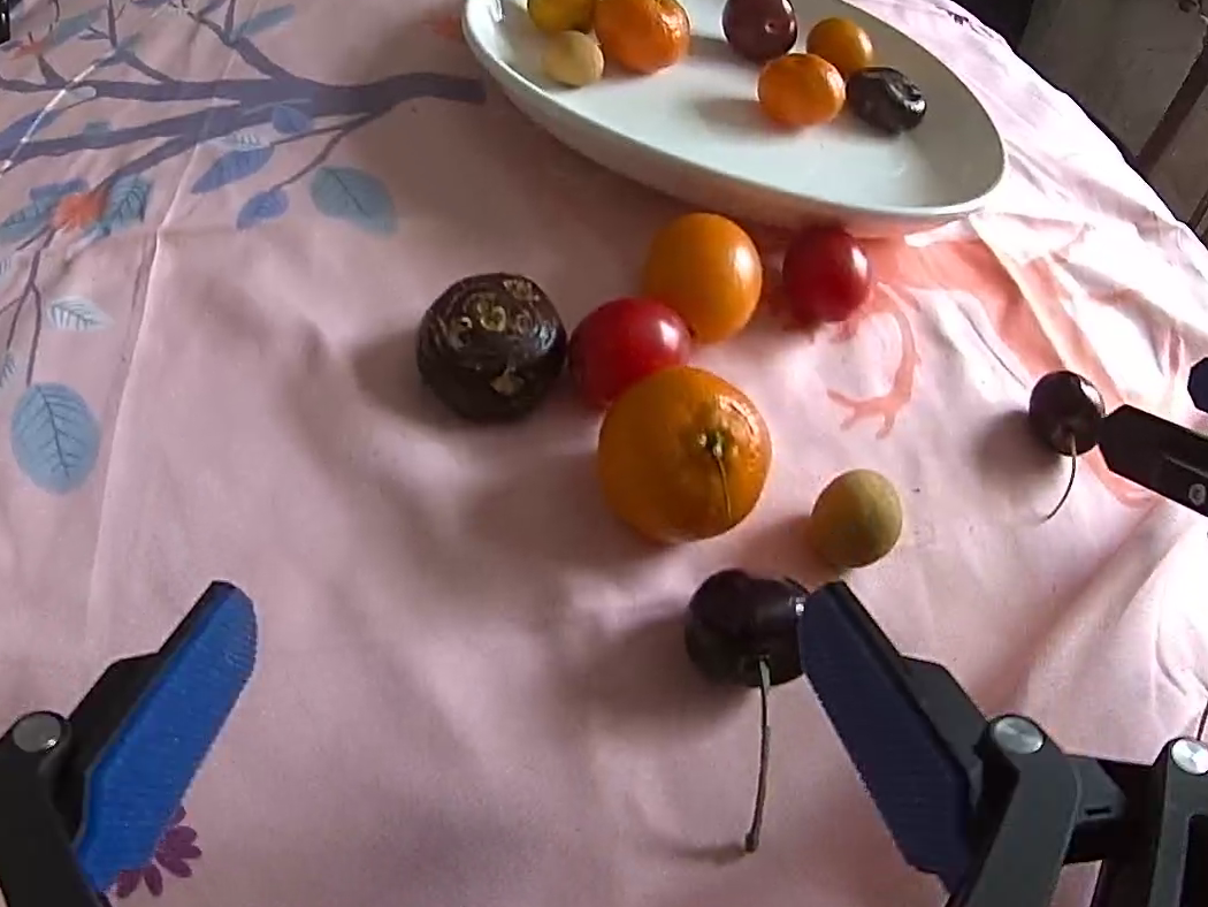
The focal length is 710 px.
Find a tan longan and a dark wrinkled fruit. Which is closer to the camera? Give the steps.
Tan longan: pixel (857, 517), depth ≈ 15.3 cm
Dark wrinkled fruit: pixel (490, 345), depth ≈ 17.6 cm
Depths: 15.3 < 17.6
Answer: tan longan
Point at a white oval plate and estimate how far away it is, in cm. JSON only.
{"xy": [870, 183], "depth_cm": 26.5}
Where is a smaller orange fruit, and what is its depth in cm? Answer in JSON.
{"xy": [702, 273], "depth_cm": 19.1}
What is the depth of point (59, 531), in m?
0.150
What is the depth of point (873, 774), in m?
0.077
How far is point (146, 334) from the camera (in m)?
0.192
